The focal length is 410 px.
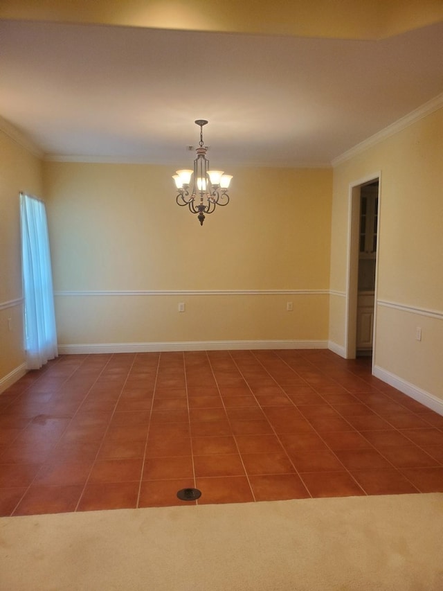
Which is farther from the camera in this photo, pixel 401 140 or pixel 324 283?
pixel 324 283

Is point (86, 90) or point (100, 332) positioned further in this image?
point (100, 332)

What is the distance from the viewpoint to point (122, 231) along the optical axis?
5.55m

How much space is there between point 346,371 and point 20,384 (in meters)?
3.66

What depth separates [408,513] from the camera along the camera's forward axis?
7.16ft

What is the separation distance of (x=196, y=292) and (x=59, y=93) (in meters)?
3.07

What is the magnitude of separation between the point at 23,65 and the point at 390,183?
345cm

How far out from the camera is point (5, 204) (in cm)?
414

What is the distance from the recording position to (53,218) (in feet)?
17.9

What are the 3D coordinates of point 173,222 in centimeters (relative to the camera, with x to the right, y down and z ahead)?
(-66, -101, 563)

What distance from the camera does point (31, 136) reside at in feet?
14.7

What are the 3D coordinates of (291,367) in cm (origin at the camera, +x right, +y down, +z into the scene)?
(85, 88, 502)

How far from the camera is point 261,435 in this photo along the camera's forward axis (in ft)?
10.3

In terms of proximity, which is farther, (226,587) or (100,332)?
(100,332)

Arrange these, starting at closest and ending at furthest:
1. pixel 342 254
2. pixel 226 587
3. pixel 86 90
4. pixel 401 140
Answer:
pixel 226 587 → pixel 86 90 → pixel 401 140 → pixel 342 254

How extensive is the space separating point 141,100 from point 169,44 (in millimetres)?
992

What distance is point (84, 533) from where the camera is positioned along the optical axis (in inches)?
79.2

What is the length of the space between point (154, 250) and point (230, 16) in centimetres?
359

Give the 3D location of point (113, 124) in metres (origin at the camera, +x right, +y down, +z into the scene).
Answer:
(-1.07, -1.69, 4.04)

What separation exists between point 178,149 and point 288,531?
14.0 feet

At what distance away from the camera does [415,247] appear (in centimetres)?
382

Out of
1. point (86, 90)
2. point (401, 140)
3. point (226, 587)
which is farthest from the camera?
point (401, 140)

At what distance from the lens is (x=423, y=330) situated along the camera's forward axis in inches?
147
